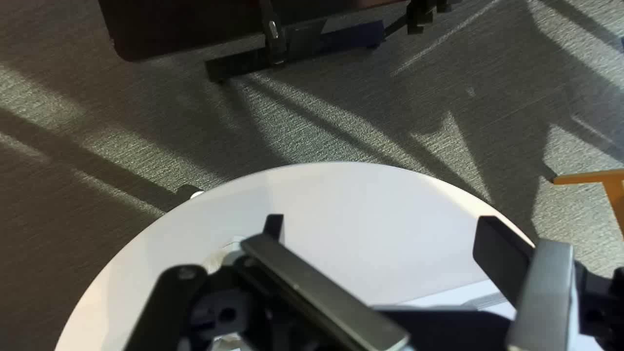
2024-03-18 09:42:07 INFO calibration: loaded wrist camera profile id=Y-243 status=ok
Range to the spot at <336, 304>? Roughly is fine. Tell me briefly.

Maybe 8 cm.

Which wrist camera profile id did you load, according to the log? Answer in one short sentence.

The loaded wrist camera profile id is Y-243.

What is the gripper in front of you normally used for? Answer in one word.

Grasping

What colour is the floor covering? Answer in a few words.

Dark grey

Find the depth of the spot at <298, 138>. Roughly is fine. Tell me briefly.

About 117 cm.

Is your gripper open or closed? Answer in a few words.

It is open.

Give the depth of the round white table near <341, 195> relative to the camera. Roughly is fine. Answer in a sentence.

I'd say 41 cm.

